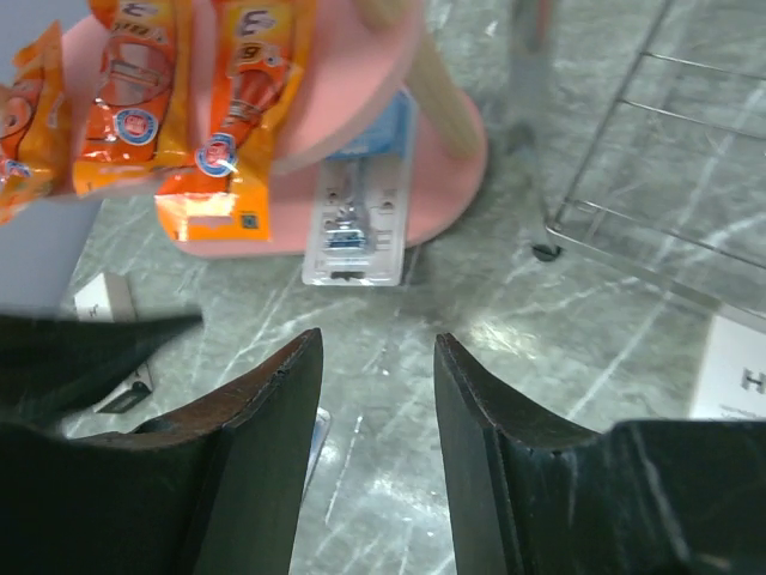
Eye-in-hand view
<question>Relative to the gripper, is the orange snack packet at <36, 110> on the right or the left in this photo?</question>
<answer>left</answer>
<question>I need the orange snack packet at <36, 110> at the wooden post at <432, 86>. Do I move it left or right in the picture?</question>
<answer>right</answer>
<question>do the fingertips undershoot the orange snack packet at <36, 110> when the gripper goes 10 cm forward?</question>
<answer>yes</answer>
